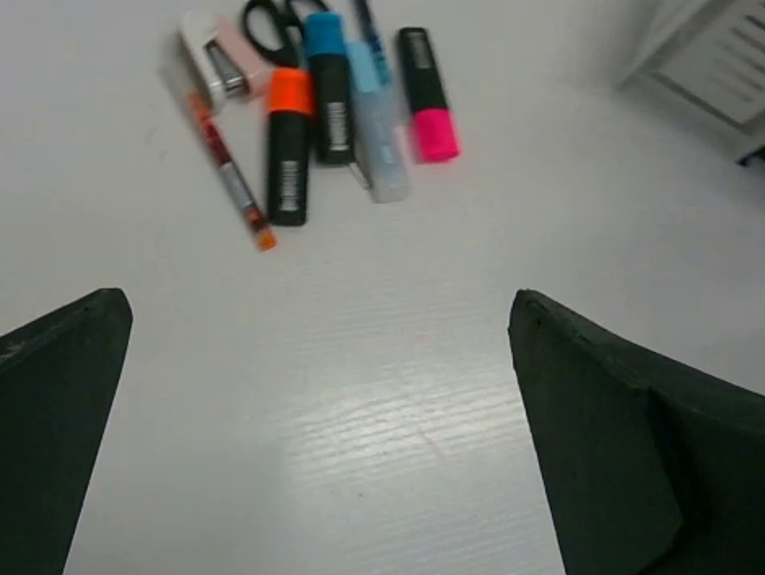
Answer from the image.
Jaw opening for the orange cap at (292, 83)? ~2.7cm
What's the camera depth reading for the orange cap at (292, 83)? ~40.9cm
